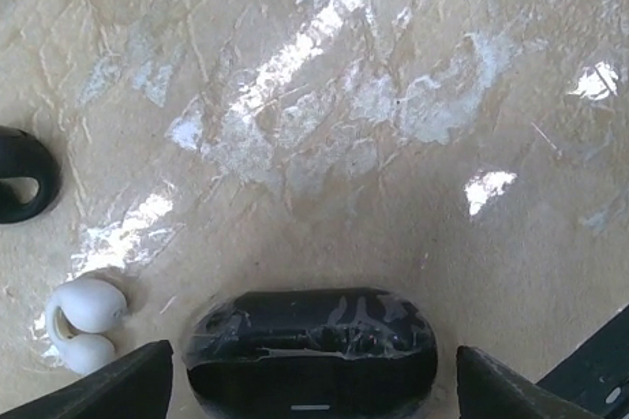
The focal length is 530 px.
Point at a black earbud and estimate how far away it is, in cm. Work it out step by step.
Position in the image: (3, 153)
Edges: (2, 222), (18, 130)
Size in pixels = √((18 − 2)² + (222 − 130)²) = 93 px
Real size ≈ 2.6 cm
Depth = focal length × real size ÷ size in pixels = 530 × 2.6 ÷ 93 = 14.8 cm
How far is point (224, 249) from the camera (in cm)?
15.1
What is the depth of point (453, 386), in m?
0.160
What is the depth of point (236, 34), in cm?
13.8
